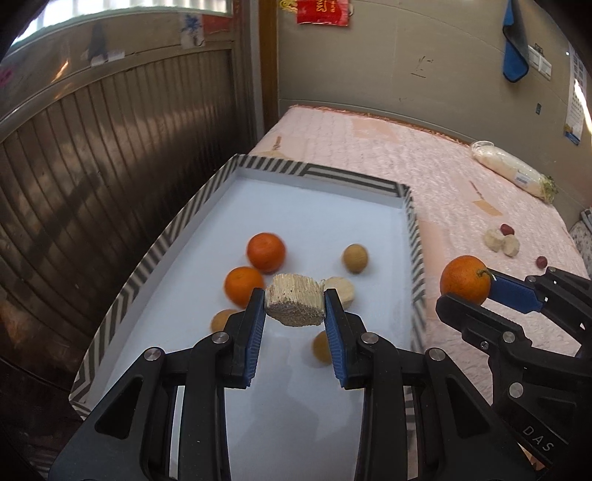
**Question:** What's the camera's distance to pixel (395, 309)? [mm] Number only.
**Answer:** 176

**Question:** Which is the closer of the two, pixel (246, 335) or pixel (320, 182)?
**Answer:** pixel (246, 335)

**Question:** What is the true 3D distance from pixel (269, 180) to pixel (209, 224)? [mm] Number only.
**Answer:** 99

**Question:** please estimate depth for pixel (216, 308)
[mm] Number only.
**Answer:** 175

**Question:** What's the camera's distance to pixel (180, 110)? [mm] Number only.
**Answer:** 332

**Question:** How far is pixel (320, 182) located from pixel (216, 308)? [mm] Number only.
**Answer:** 187

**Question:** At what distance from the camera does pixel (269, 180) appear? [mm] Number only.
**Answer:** 289

